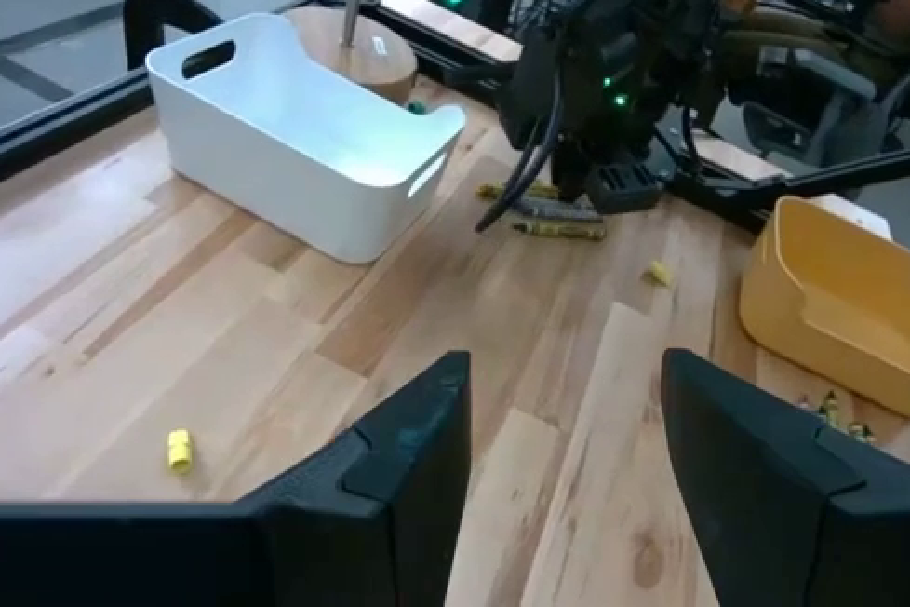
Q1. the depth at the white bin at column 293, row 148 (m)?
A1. 0.380

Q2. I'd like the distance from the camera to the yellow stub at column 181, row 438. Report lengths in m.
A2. 0.308

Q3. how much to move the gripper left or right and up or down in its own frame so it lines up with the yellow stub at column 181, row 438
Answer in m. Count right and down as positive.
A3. -0.184, 0.128

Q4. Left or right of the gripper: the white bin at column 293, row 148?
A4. left

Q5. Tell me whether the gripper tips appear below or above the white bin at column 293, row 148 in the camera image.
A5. below

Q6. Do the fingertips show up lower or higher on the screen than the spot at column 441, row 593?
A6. higher

